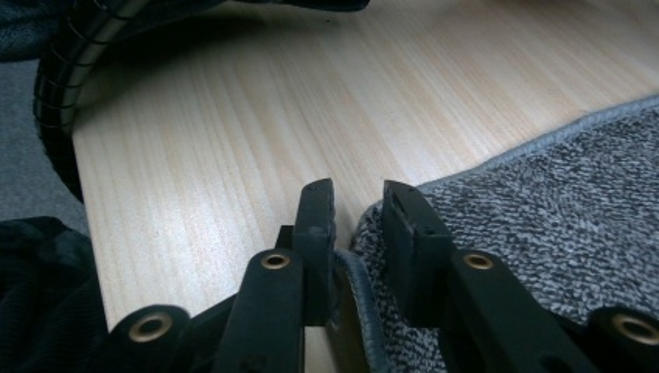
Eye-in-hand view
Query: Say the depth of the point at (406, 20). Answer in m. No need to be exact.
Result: Looks like 0.16m.
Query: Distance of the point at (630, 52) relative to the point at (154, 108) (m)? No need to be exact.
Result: About 0.21m.
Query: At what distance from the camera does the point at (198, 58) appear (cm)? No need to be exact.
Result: About 15cm.
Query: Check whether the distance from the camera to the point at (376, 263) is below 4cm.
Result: No.
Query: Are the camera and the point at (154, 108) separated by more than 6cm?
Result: Yes.
